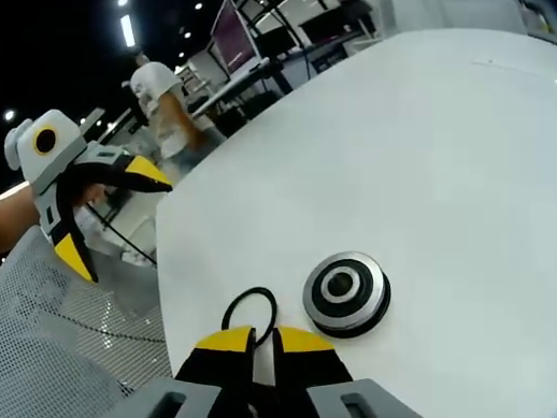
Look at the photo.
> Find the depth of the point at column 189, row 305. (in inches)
6.9 in
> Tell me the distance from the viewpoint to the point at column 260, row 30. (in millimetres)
3054 mm
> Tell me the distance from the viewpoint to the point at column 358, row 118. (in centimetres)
25.6 cm
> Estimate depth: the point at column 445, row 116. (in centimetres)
17.1 cm
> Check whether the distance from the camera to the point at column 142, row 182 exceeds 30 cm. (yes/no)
No
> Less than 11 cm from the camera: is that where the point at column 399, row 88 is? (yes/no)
No
